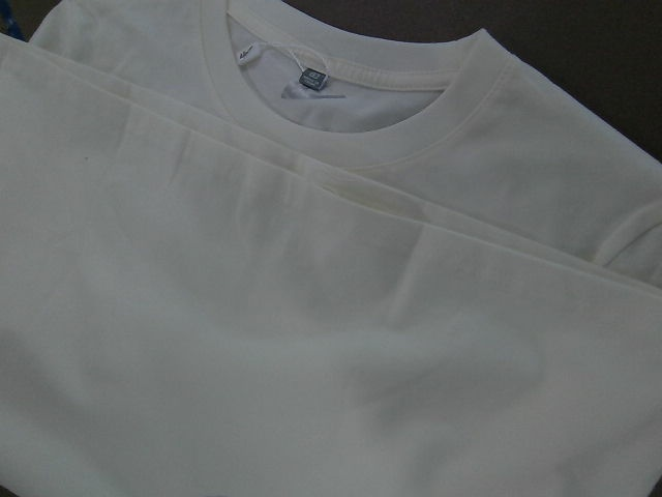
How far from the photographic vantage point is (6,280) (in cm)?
34.6

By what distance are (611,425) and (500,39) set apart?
208 mm

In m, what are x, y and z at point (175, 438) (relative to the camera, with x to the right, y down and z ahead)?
(-0.098, 0.119, 0.297)

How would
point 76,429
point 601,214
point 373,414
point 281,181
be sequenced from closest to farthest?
point 601,214 < point 373,414 < point 281,181 < point 76,429

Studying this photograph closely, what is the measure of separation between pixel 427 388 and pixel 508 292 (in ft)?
0.221

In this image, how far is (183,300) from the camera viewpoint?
1.001 ft

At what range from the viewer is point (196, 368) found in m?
0.299

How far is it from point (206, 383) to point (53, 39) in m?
0.271

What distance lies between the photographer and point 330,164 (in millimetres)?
284

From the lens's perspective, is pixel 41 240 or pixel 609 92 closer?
pixel 609 92

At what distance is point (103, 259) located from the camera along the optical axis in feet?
1.063

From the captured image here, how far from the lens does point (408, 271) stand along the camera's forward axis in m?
0.267

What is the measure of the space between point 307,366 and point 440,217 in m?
0.113

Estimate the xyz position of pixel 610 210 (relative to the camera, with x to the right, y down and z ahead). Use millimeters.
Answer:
(141, -18, 242)

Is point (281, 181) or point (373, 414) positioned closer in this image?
point (373, 414)

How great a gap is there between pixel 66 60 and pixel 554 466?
401 millimetres

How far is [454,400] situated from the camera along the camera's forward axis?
255 mm

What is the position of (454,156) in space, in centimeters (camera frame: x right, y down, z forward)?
(6.7, -5.0, 26.3)

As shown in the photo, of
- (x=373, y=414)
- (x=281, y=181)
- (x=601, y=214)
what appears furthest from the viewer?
(x=281, y=181)

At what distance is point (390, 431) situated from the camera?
262 millimetres

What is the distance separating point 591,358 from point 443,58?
0.586 feet

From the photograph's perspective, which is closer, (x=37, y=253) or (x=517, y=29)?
(x=517, y=29)

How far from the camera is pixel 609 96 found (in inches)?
9.68
